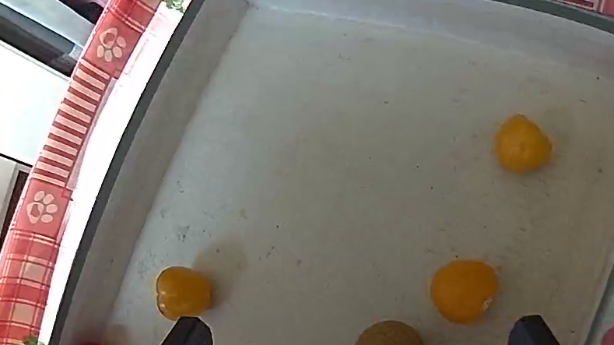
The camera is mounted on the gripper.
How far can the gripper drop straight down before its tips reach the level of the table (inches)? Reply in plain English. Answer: I'd estimate 1.9 inches.
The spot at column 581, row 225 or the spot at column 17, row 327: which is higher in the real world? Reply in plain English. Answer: The spot at column 17, row 327 is higher.
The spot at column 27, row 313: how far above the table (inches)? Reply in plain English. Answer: It's 1.2 inches up.
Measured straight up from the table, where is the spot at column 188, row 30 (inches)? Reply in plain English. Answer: Its height is 1.3 inches.
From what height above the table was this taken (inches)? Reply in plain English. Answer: It's 6.8 inches up.
